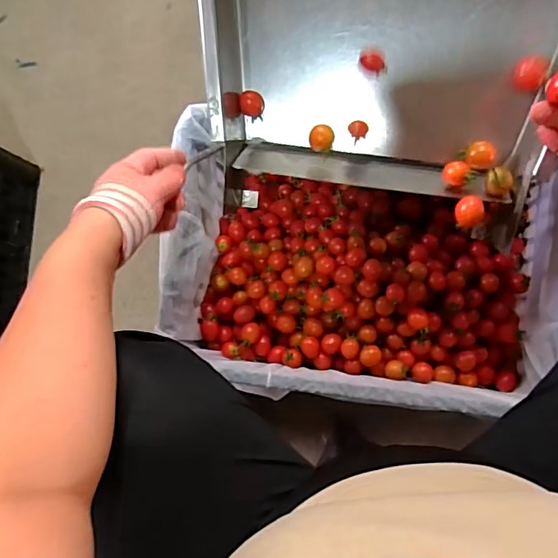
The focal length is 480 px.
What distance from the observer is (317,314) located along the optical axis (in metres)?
0.68

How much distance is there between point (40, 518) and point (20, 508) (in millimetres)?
12

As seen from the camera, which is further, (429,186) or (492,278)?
(492,278)

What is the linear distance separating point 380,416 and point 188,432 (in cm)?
49.0

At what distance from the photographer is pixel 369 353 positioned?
64.5 centimetres

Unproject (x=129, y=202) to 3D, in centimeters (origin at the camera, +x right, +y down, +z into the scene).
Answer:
(-12.6, -6.5, 40.5)

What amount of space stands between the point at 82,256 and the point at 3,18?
98.1 cm

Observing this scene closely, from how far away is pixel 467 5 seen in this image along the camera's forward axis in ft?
1.63

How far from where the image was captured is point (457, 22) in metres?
0.50

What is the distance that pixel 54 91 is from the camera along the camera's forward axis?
1030 millimetres

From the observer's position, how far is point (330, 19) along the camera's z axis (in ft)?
1.70

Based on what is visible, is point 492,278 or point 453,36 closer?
point 453,36

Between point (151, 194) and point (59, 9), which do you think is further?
point (59, 9)

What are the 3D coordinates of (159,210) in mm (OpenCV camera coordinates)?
(-107, -61, 429)

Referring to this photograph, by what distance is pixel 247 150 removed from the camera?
0.57 m

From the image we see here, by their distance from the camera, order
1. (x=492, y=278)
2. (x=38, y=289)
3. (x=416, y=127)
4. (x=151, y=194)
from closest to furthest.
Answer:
(x=38, y=289), (x=151, y=194), (x=416, y=127), (x=492, y=278)

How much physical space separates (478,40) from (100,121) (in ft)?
2.58

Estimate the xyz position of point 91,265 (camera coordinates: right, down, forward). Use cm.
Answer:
(-14.3, -1.0, 36.6)

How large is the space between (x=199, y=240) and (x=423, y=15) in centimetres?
36.7

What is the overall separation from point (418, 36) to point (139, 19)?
2.443 feet

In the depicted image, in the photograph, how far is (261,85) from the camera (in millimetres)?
559

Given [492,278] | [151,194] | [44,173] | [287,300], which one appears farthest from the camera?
[44,173]

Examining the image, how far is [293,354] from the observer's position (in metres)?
0.67
